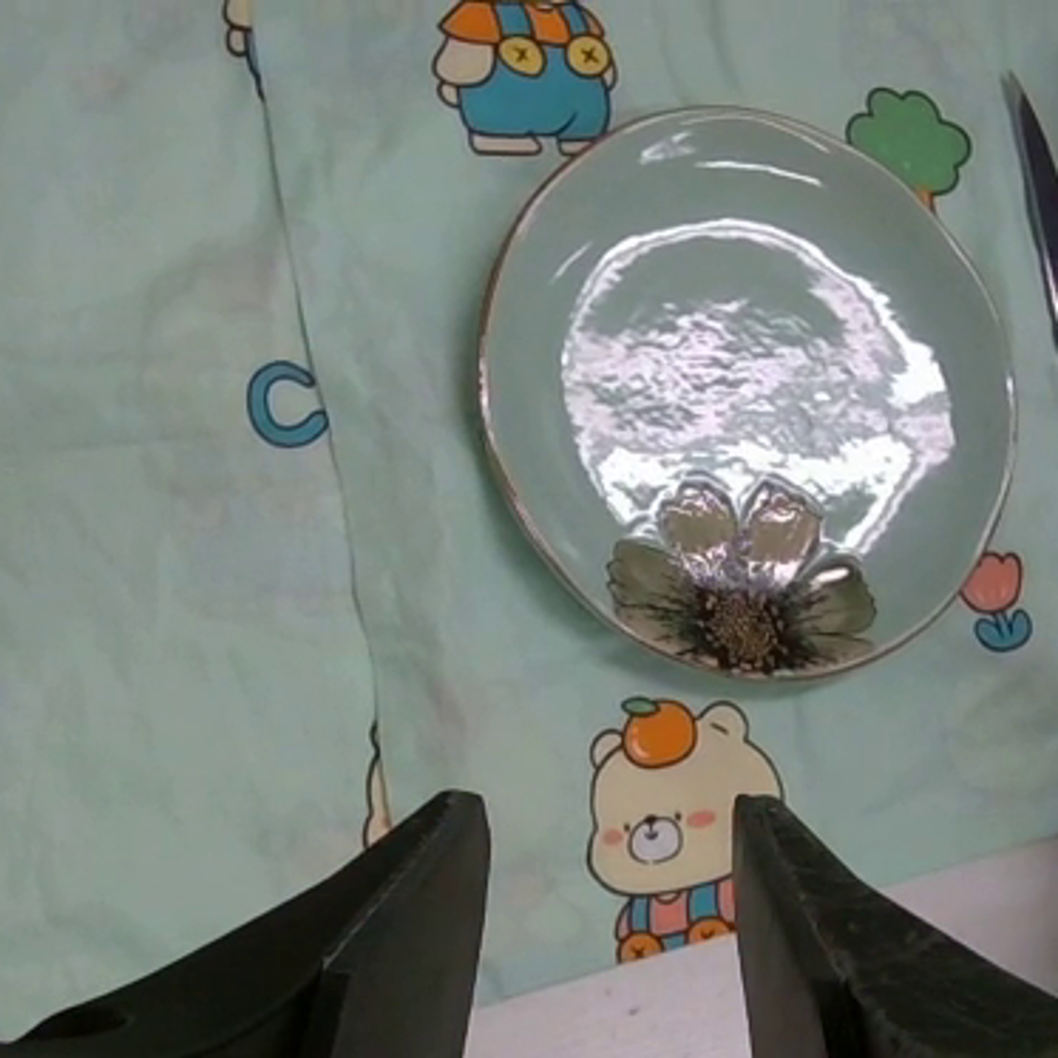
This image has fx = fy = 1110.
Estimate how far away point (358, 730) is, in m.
0.35
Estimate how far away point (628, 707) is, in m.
0.37
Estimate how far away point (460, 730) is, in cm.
35.6
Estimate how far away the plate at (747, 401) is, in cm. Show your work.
Real size ≈ 20.1 cm
Edge pixels: (745, 112), (745, 676)
Apparent size = 676 - 112 = 564 px
Distance = focal length · real size / apparent size = 1110 · 20.1 / 564 = 39.6 cm
